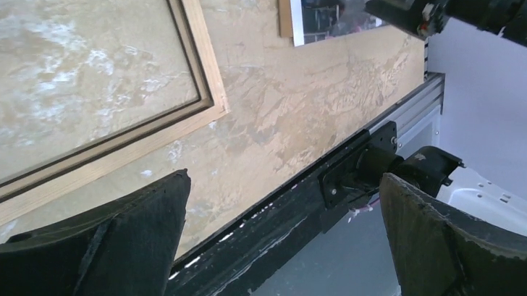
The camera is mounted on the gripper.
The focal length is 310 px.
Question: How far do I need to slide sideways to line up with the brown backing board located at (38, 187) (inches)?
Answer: 7in to the left

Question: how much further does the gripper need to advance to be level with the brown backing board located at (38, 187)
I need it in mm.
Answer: Roughly 33mm

